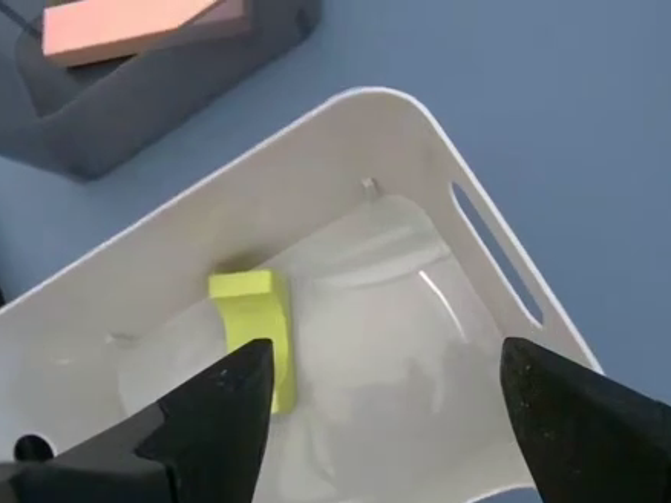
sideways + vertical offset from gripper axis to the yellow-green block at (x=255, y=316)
Left by 5.0 cm, down by 3.8 cm
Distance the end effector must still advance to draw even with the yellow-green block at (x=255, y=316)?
11.1 cm
